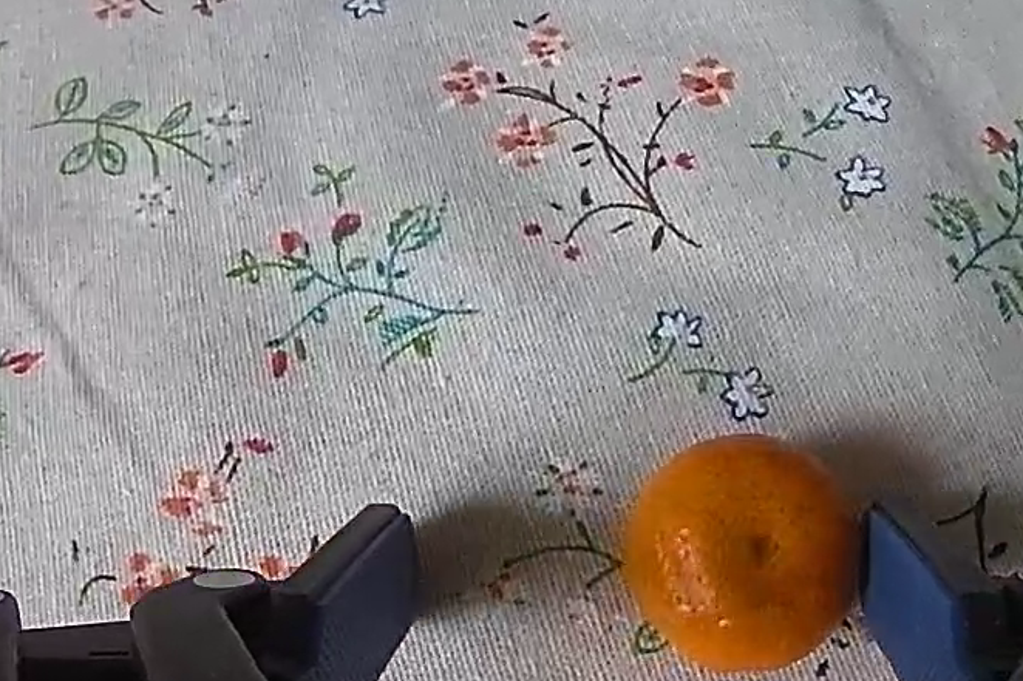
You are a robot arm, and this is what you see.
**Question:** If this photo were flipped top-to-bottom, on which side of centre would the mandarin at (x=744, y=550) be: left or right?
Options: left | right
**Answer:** right

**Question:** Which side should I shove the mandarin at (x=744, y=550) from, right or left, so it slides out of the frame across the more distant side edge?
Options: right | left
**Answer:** right

